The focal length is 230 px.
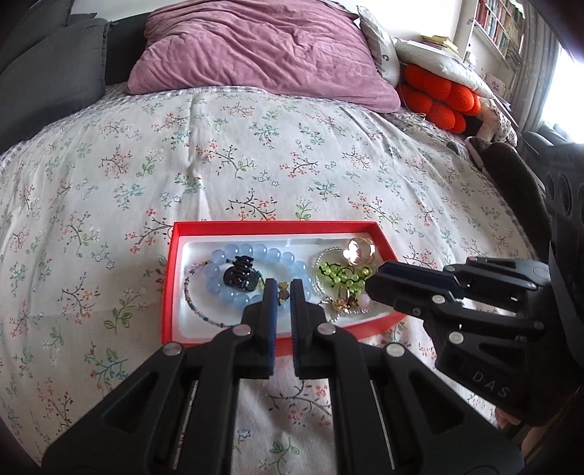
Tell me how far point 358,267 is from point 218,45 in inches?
22.42

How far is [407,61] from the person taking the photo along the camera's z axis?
2.043ft

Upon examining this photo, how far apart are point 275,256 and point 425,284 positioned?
0.11 m

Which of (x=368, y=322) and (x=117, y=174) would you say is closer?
(x=368, y=322)

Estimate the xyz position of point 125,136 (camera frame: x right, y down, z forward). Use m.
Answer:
(-0.236, -0.141, 0.257)

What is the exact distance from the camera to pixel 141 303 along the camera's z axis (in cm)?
15.1

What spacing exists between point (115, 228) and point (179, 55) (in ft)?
1.47

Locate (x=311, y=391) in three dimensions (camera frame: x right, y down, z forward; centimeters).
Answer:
(2.2, 12.1, 13.6)

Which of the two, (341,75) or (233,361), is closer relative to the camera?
(233,361)

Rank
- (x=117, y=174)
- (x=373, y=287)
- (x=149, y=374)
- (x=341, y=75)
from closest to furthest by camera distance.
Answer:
(x=149, y=374) → (x=373, y=287) → (x=117, y=174) → (x=341, y=75)

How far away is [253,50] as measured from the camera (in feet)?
1.42

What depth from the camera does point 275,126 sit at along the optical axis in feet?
1.07

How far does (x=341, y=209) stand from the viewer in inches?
10.76

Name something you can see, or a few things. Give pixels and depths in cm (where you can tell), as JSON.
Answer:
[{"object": "small gold earring", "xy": [282, 291]}, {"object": "blue bead bracelet", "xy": [256, 252]}, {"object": "red jewelry box", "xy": [172, 272], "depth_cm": 13.5}, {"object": "orange knobbly cushion", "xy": [439, 96], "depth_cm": 58.0}, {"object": "gold flower ornament", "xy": [360, 250], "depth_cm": 19.0}, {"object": "purple pillow", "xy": [263, 51], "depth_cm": 43.8}]

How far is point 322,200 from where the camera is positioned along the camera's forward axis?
275mm

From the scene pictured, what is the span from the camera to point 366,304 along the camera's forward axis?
0.16 m

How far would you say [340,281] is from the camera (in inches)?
6.63
